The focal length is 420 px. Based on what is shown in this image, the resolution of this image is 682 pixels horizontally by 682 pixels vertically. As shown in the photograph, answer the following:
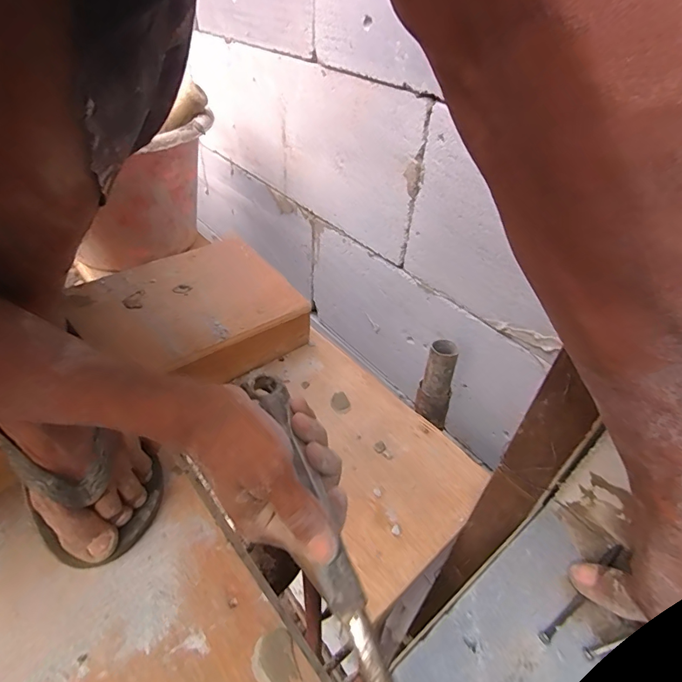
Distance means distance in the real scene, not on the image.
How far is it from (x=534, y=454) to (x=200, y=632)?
263 millimetres

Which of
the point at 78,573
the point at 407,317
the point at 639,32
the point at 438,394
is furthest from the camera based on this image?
the point at 407,317

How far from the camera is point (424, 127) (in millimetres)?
445

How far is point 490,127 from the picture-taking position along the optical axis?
0.459ft

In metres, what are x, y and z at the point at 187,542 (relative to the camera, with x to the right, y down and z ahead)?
(-0.125, 0.164, 0.346)

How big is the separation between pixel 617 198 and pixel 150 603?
0.37 m

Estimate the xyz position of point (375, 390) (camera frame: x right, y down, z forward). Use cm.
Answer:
(3.9, 5.6, 48.5)

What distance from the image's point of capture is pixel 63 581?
31.9 centimetres

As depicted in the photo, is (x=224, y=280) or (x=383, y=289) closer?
(x=224, y=280)

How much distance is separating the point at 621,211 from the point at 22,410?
0.908ft

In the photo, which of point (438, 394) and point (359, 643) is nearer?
point (359, 643)

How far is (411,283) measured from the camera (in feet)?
1.80

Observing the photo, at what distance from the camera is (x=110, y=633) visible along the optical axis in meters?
0.30

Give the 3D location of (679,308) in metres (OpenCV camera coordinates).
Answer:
(0.106, -0.010, 0.133)

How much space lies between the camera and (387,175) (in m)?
0.51

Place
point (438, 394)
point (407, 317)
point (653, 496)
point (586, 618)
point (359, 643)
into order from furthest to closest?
point (407, 317), point (438, 394), point (586, 618), point (359, 643), point (653, 496)

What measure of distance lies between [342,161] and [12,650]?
1.873ft

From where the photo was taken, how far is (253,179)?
2.497ft

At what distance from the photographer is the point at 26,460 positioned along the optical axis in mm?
306

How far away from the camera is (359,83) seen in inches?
19.28

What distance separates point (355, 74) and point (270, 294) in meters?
0.27

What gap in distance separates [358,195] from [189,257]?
23.3cm

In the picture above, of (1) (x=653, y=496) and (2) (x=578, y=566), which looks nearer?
(1) (x=653, y=496)
